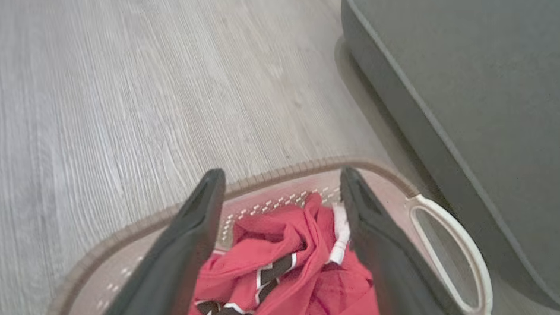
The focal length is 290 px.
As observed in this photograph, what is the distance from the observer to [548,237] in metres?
0.29

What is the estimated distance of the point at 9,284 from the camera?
0.28 m

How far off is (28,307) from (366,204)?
0.35 metres

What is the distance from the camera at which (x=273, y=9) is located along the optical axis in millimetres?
543

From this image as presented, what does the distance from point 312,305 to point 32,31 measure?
493 millimetres

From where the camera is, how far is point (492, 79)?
289mm

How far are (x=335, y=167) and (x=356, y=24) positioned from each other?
10.98 inches

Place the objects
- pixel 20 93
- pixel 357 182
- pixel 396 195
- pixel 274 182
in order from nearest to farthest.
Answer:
pixel 357 182, pixel 274 182, pixel 396 195, pixel 20 93

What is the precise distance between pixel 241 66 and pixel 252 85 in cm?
3.9

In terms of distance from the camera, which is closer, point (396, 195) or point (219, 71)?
point (396, 195)

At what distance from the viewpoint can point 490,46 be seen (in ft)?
0.92

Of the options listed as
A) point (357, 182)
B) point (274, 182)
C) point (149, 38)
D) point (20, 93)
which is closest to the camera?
point (357, 182)

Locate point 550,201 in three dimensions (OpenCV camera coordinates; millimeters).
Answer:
(272, 45, 277)

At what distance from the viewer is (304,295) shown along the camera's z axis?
23.5 centimetres

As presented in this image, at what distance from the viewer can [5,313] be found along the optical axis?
0.892 ft

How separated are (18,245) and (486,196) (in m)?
0.51

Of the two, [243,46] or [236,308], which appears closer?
[236,308]

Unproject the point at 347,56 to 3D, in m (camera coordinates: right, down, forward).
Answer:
(0.128, -0.194, 0.543)

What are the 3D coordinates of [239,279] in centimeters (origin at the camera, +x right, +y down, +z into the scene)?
(-2.9, 8.7, 21.4)

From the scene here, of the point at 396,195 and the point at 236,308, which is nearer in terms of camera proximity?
the point at 236,308

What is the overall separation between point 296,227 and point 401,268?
0.17m

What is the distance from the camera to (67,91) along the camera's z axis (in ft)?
1.21

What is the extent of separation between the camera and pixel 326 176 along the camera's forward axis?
0.860ft
